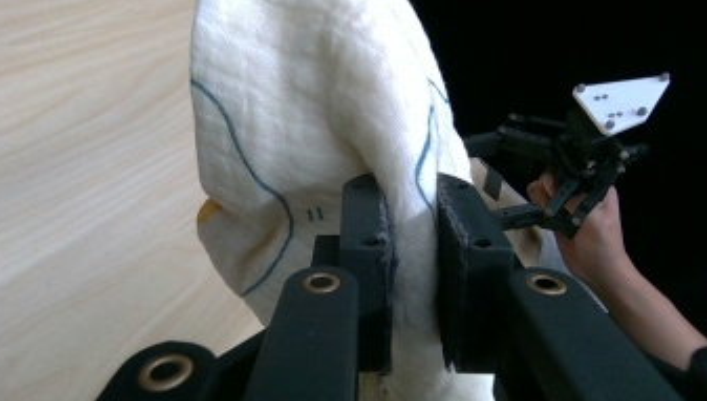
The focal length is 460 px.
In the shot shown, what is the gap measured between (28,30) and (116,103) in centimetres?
7.5

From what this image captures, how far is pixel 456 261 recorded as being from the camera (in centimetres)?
8.1

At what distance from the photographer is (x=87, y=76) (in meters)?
0.31

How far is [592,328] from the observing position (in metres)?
0.06

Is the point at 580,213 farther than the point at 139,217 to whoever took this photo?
Yes

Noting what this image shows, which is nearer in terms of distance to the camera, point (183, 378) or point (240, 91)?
point (183, 378)

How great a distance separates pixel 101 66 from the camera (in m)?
0.32

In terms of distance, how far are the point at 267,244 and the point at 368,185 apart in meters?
0.04

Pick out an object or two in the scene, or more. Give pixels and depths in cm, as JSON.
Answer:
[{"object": "cloth", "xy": [288, 89], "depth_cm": 10.6}]

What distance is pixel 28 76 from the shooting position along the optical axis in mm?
287

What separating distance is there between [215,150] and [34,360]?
0.581 feet

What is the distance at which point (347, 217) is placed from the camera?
0.289 ft

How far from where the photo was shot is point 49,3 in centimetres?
32.4

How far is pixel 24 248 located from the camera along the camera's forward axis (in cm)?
23.6

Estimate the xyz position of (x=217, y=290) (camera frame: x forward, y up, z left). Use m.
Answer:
(0.278, -0.054, 0.082)

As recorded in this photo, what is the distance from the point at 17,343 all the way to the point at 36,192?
83 millimetres

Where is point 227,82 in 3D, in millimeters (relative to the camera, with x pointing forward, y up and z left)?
(104, 27, 29)

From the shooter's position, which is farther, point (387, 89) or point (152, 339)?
point (152, 339)
